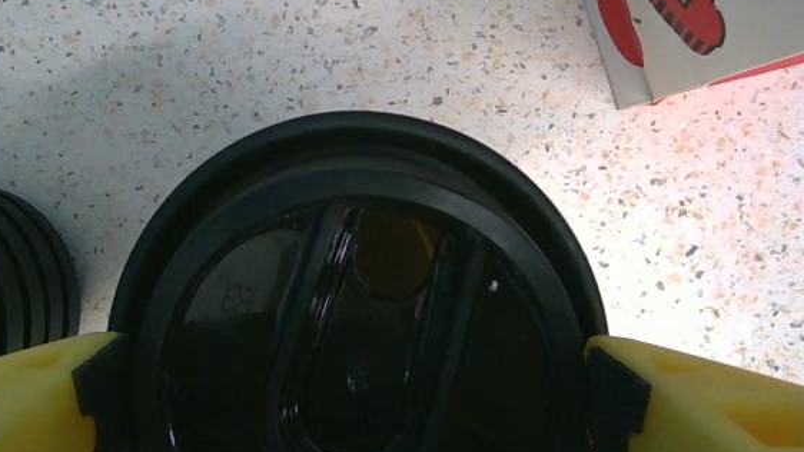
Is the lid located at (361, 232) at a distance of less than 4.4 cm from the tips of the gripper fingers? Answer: Yes
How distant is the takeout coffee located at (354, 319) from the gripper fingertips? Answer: 1.1 cm from the fingertips.
